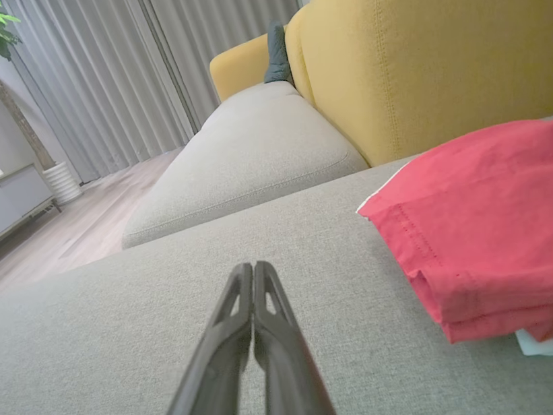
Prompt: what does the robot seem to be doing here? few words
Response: handling folded fabric on a sofa

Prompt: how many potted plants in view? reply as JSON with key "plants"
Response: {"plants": 1}

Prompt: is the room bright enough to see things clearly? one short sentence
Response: Yes, the room is brightly and evenly lit.

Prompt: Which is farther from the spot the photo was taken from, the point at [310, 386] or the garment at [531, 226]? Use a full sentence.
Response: In this photo, of the point at [310, 386] and the garment at [531, 226], the more distant one is the garment at [531, 226].

